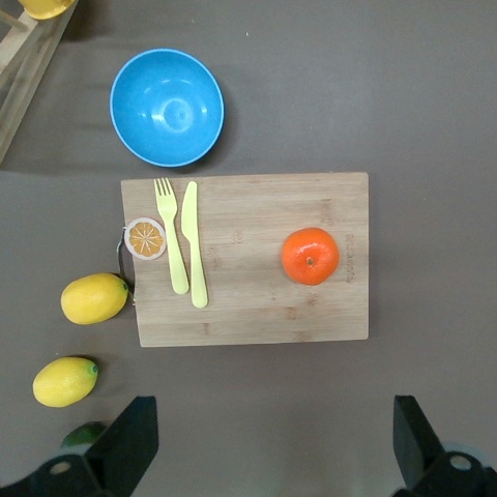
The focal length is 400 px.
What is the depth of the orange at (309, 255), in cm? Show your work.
Real size ≈ 7.2 cm
Edges: (282, 265), (336, 247)
Size in pixels = √((336 − 282)² + (265 − 247)²) = 57 px
Depth = focal length × real size / size in pixels = 400 × 7.2 / 57 = 50.5 cm
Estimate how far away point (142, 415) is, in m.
0.136
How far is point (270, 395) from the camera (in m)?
0.605
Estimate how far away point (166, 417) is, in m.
0.606
